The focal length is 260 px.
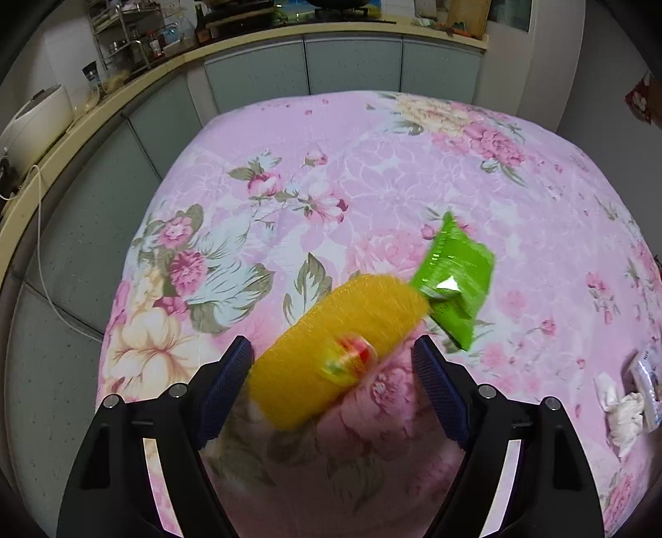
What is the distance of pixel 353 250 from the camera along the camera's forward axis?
0.15 meters

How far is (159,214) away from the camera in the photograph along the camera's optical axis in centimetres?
17.3

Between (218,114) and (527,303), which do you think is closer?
(527,303)

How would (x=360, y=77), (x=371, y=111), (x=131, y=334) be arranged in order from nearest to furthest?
(x=131, y=334) < (x=371, y=111) < (x=360, y=77)

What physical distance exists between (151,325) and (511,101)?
1169mm

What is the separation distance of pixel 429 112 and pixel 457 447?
311 millimetres

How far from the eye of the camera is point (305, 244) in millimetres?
152

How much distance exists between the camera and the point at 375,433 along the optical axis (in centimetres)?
10.2

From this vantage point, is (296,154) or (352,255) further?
(296,154)

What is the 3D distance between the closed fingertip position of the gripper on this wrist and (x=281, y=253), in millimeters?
58

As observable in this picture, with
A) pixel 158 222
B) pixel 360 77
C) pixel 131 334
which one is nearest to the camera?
pixel 131 334

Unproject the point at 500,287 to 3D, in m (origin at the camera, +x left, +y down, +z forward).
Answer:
(-0.108, 0.007, 0.135)

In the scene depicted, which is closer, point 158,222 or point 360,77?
point 158,222

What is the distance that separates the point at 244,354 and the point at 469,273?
11.4 centimetres

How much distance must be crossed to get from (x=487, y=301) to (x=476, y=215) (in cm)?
6.9

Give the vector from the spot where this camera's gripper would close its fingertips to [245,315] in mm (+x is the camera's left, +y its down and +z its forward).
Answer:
(46, -13, 2)

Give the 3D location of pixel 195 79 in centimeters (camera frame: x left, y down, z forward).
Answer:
(49.0, -71.3, 62.4)

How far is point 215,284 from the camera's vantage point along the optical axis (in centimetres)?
14.2

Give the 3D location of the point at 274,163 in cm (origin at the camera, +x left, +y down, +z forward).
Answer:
(4.5, -9.1, 19.0)

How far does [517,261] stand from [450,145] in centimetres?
13.2

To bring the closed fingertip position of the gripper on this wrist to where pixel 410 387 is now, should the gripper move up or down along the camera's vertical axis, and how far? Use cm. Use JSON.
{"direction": "down", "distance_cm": 2.0}

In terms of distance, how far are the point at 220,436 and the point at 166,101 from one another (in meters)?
0.85

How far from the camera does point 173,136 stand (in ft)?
1.92

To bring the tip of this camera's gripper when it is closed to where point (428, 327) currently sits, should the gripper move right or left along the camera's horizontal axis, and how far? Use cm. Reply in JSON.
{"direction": "right", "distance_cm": 5.1}

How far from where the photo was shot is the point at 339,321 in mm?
109

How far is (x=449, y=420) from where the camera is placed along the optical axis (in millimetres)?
69

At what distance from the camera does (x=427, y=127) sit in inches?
8.59
